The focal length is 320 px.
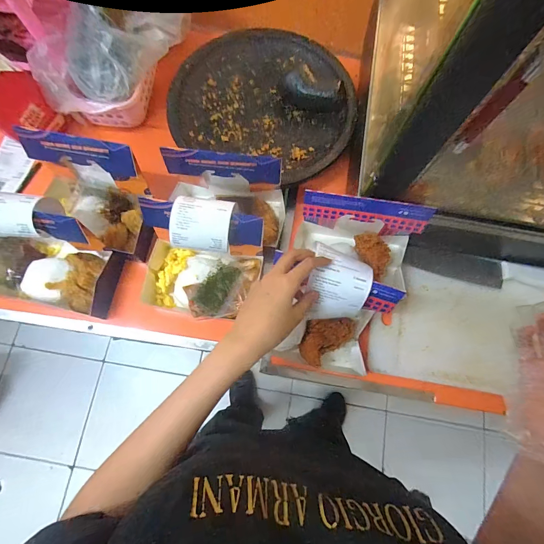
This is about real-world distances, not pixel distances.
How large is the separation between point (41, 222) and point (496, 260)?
739 mm

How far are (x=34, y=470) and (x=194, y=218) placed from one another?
1.577m

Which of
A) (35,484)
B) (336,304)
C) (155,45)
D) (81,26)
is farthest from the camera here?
(35,484)

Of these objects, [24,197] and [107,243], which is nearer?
[24,197]

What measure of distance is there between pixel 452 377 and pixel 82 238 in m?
0.620

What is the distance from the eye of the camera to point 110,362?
143.2cm

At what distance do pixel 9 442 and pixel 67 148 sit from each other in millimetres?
1477

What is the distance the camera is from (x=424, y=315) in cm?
56.5

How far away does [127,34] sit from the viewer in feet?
1.856

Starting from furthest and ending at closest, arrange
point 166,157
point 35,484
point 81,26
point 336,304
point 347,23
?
point 35,484 > point 347,23 > point 81,26 > point 166,157 > point 336,304

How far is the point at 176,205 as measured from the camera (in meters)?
0.435

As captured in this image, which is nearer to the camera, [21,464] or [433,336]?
[433,336]

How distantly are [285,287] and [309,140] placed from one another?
1.204 ft

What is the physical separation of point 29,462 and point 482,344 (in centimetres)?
174.2

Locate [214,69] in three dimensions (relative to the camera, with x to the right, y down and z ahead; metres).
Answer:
(-0.118, -0.413, 0.652)

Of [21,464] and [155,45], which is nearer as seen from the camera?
[155,45]

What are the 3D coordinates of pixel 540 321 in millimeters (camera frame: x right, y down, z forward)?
(269, 50, 320)

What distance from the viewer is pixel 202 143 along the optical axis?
23.80 inches

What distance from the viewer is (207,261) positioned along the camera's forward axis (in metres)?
0.549

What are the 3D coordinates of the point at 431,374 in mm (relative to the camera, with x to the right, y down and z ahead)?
(267, 170, 534)

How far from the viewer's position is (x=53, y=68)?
1.882 feet

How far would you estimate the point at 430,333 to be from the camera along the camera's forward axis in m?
0.557

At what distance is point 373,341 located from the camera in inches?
21.52
